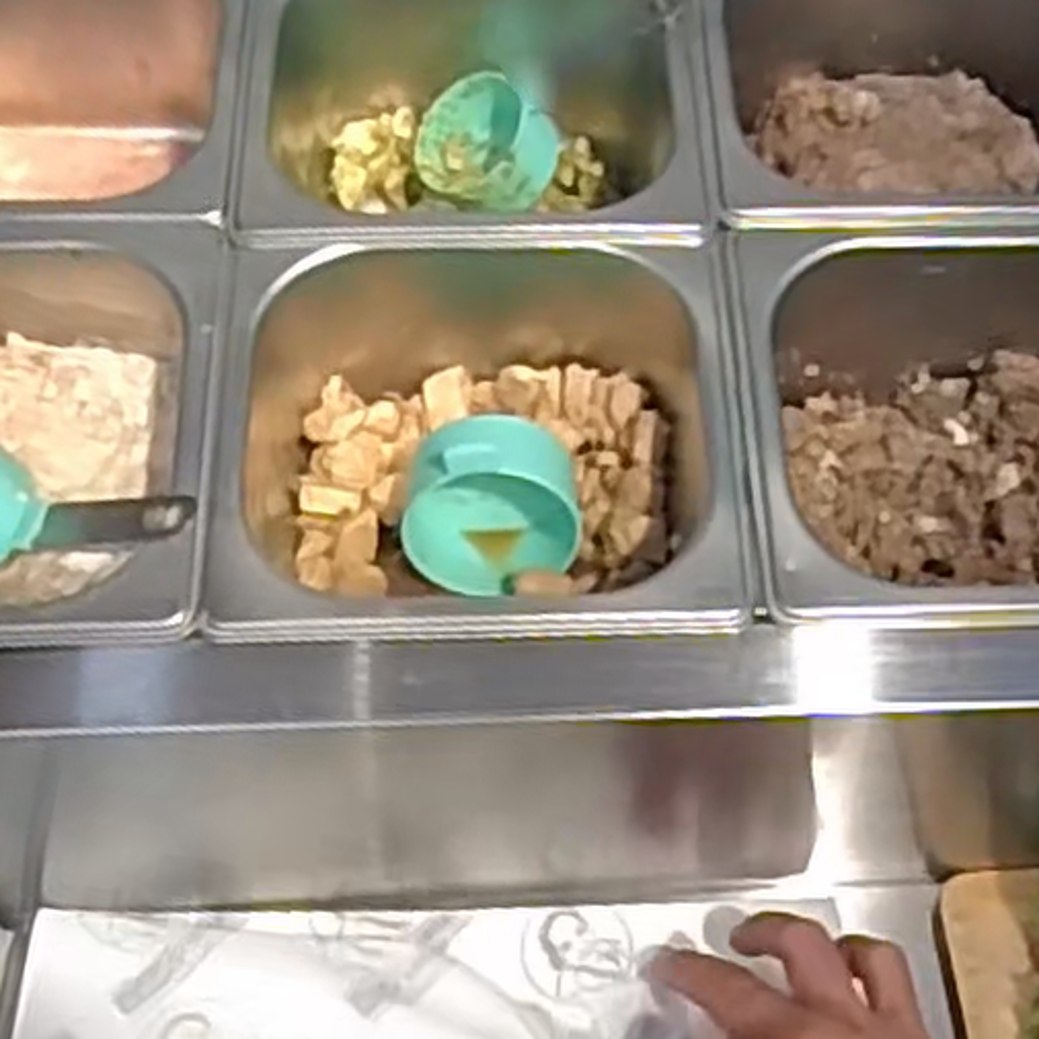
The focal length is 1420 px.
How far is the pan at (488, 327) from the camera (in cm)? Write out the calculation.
Edge pixels: (213, 455), (736, 455)
Real span: about 18.8 cm
Span in the image = 736 - 213 = 523 px
Distance from the camera = focal length * real span / span in the image = 1420 * 18.8 / 523 = 51.0 cm
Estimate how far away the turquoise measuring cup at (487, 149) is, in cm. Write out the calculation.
Edge pixels: (414, 141), (561, 140)
Real span: about 6.2 cm
Span in the image = sqrt((561 - 414)^2 + (141 - 140)^2) = 147 px
Distance from the camera = focal length * real span / span in the image = 1420 * 6.2 / 147 = 59.9 cm
